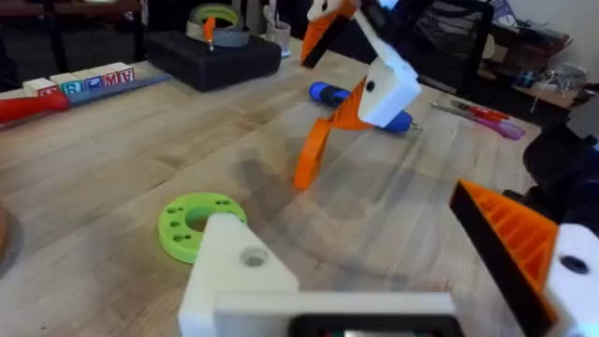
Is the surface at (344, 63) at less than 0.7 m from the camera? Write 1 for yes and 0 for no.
0
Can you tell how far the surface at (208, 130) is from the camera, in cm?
52.6 cm
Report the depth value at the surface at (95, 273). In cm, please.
30.1 cm
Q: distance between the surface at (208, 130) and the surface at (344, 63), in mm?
542 mm
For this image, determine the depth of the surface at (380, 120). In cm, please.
32.5 cm
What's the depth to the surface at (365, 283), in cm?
34.8 cm
